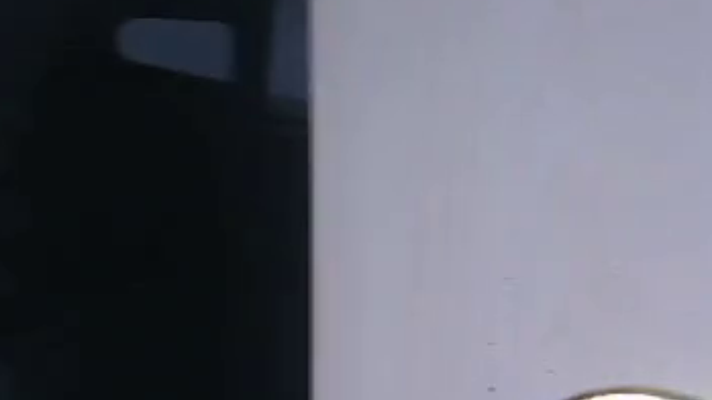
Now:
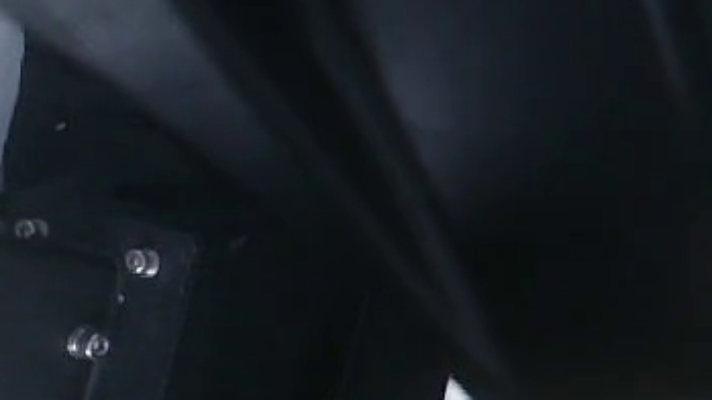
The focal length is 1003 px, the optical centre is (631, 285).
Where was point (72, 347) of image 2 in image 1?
out of view
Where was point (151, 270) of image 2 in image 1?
out of view
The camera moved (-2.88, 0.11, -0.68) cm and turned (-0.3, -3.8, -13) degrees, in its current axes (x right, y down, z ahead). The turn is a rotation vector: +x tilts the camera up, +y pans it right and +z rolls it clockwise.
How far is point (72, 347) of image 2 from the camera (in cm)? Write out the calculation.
In image 1: out of view, so can't triangulate
Depth ≈ 25.8 cm
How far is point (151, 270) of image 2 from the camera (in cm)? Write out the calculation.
In image 1: out of view, so can't triangulate
Depth ≈ 26.4 cm
